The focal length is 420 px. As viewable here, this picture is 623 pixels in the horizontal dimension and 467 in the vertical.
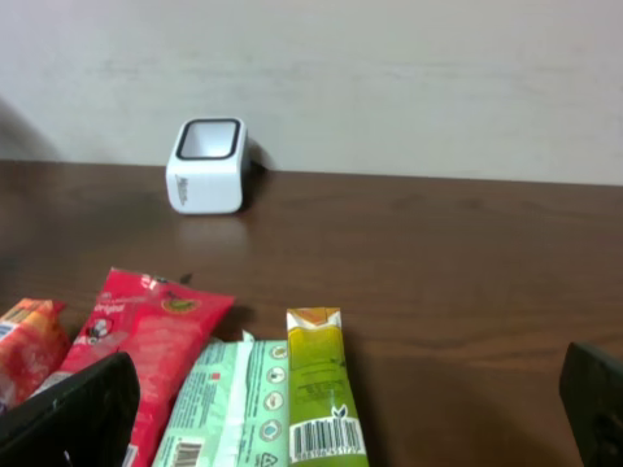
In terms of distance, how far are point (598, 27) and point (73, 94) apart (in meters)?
0.711

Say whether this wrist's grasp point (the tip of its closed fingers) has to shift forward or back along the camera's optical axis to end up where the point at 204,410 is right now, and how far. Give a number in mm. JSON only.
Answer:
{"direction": "forward", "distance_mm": 164}

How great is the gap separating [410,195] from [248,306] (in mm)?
284

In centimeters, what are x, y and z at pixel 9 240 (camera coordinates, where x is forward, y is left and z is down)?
(49.2, 33.6, 0.8)

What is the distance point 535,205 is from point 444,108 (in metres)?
0.173

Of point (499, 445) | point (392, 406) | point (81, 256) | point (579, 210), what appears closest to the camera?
point (499, 445)

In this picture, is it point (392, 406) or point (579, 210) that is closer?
point (392, 406)

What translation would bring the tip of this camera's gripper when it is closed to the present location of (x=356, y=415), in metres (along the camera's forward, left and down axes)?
(0.118, -0.016, 0.058)

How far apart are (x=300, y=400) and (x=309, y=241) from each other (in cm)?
25.6

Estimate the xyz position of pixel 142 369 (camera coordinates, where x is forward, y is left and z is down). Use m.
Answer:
(0.271, 0.105, 0.085)

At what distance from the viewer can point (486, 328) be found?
335mm

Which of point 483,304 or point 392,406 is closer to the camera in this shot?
point 392,406

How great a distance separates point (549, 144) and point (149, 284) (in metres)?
0.520

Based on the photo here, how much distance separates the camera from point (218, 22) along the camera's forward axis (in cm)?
55.1

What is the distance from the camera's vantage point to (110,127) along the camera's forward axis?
2.163 ft

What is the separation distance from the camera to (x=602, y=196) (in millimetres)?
526

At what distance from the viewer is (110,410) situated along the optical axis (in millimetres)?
87

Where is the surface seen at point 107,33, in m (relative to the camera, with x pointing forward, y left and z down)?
(0.585, 0.275, -0.272)

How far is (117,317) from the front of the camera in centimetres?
31.7

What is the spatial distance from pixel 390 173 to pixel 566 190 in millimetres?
242

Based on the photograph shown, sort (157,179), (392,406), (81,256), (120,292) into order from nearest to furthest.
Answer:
(392,406) < (120,292) < (81,256) < (157,179)

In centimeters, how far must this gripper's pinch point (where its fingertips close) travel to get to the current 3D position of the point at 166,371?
20.6

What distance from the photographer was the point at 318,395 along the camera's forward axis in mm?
219

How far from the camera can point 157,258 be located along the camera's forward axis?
447 mm

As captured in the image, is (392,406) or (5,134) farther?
(5,134)

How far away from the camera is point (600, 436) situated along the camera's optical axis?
0.262 ft

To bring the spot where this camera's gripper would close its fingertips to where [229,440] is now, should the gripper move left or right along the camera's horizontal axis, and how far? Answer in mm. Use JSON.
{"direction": "left", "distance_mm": 53}
